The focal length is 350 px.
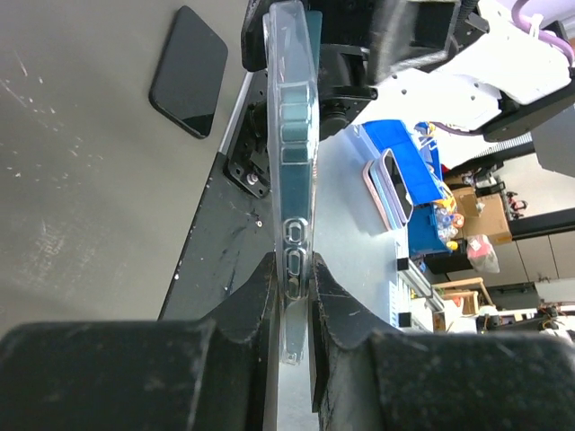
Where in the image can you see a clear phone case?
(292, 135)

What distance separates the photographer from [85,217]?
255 mm

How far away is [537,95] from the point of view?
1.277 feet

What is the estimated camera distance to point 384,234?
0.755 m

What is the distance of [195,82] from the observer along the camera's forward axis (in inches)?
14.80

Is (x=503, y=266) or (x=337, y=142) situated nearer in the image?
(x=337, y=142)

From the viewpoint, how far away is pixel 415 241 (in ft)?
9.422

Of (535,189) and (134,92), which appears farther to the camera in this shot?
(535,189)

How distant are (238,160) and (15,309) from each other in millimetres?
249

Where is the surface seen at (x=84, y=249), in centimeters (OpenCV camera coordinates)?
(-14.8, 2.4, 24.9)

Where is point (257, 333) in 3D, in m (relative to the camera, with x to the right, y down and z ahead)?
(-0.007, 0.023, 0.068)

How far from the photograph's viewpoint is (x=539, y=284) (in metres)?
4.120

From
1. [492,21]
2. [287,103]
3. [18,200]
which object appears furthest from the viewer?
[492,21]

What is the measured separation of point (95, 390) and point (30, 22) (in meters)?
0.323

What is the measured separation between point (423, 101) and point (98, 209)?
0.346 meters

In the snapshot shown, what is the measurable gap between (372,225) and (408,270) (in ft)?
0.475

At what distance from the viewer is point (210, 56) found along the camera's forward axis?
0.407m

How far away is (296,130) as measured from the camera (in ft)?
0.249
